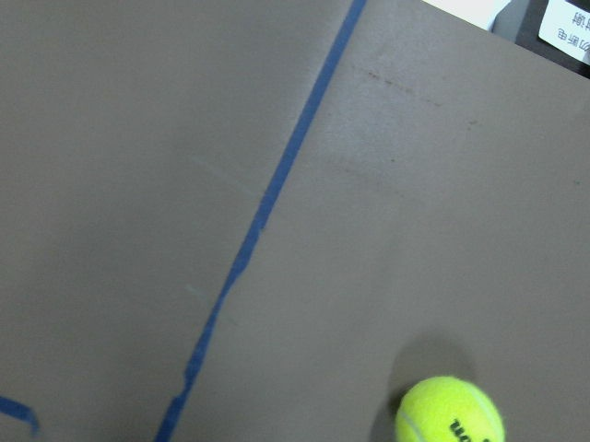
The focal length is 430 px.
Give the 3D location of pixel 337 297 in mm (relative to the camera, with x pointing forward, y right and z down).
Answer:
(323, 32, 59)

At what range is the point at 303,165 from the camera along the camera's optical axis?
1.080ft

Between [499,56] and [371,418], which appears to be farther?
[499,56]

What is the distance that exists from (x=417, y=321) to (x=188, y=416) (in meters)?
0.182

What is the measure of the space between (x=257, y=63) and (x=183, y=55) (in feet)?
0.185

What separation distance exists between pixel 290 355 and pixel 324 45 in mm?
242

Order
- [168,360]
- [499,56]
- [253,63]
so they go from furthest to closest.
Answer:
[499,56] → [253,63] → [168,360]

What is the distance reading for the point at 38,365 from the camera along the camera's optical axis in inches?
11.61

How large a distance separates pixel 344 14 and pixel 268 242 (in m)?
0.194

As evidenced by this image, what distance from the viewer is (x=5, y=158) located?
304 millimetres

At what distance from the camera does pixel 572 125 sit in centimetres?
35.9

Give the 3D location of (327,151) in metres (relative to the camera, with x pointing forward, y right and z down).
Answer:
(0.332, 0.025, -0.053)

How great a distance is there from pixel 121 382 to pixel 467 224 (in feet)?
0.938

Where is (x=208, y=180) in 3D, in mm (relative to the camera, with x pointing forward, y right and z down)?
(320, -65, -29)

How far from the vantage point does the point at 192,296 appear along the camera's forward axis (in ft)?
1.020

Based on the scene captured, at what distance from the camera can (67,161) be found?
1.014 feet

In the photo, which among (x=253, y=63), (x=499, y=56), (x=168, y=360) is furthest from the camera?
(x=499, y=56)

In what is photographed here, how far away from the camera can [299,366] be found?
0.315m

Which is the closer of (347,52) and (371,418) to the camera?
(371,418)

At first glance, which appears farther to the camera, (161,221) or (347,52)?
(347,52)

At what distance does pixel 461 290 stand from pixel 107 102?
1.003 feet

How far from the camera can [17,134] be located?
30.7 cm

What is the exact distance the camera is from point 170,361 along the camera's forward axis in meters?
0.305
